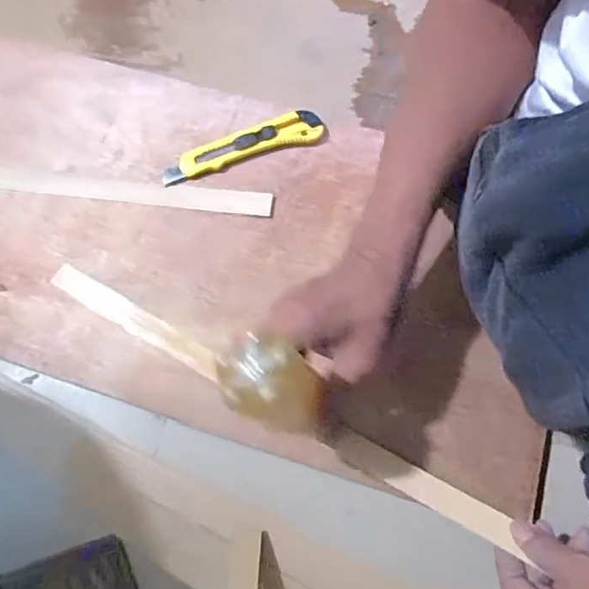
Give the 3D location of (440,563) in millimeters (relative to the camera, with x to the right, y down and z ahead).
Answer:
(123, 227, 476)

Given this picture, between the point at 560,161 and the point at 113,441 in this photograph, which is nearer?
the point at 560,161

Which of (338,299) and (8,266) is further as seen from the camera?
(8,266)

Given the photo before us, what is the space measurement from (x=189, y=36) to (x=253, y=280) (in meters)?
0.30

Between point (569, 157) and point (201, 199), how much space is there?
0.36m

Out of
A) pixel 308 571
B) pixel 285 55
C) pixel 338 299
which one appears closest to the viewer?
pixel 338 299

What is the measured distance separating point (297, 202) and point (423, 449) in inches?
9.87

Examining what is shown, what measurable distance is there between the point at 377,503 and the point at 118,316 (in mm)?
283

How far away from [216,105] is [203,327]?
0.23 meters

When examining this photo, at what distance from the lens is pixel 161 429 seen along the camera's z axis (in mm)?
489

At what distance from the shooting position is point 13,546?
46.6cm

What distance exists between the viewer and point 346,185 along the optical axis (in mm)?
537

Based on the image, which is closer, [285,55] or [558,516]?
[558,516]

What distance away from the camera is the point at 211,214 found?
1.755 ft

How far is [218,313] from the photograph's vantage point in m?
0.50

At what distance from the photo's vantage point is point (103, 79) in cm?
57.9

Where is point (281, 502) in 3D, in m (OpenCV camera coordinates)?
(-0.011, 0.180, 0.484)

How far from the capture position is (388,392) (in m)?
0.48

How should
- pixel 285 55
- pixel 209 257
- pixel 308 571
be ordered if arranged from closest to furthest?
1. pixel 308 571
2. pixel 209 257
3. pixel 285 55

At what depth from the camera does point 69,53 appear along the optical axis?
1.943ft

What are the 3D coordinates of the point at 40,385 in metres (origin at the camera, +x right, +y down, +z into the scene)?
(-0.224, 0.080, 0.487)

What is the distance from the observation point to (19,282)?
0.52 metres

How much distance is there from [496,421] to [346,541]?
163 mm
